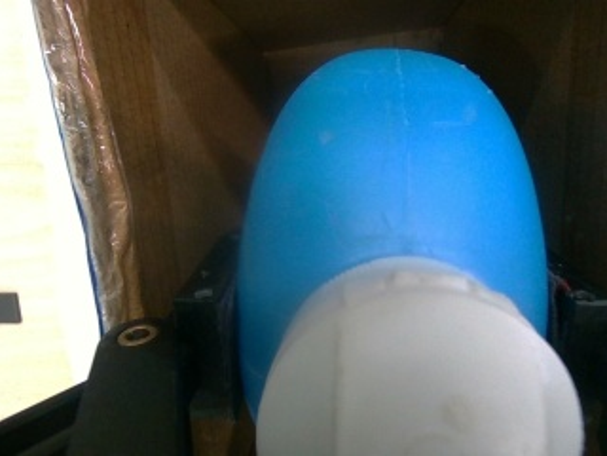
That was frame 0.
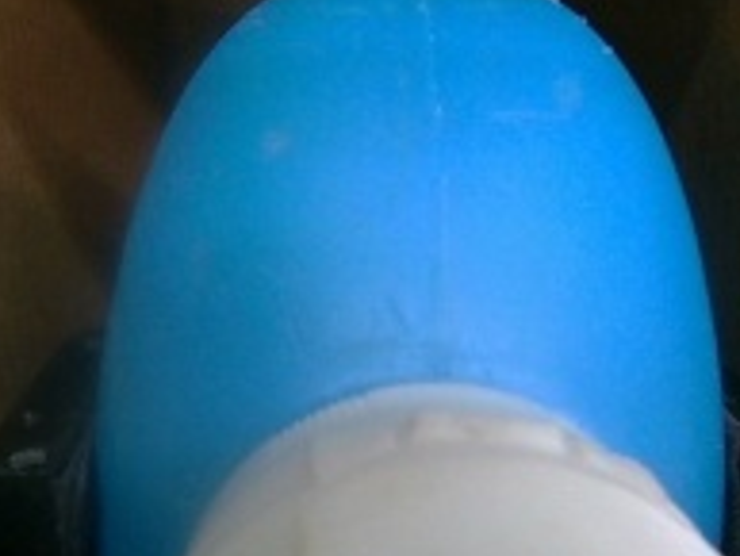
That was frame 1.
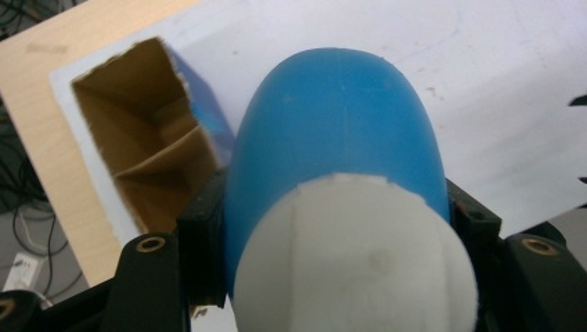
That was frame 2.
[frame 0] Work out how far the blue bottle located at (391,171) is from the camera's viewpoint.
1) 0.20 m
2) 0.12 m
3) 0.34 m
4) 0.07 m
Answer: 4
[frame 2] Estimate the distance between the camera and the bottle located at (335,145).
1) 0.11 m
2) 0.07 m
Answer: 2
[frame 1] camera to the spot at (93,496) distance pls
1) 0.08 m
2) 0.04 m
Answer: 1
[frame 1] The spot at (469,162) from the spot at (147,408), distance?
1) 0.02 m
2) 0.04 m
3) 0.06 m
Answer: 2
